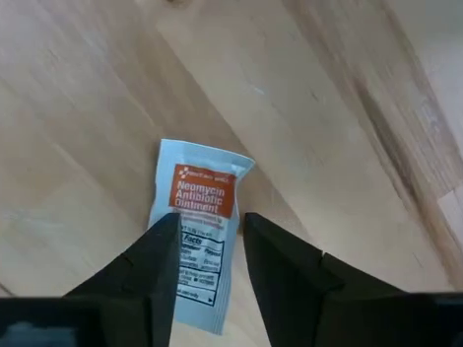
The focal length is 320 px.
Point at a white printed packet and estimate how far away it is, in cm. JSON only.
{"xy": [201, 171], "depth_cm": 9.5}
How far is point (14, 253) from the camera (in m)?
0.098
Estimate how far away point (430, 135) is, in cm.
10.4
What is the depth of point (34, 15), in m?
0.079
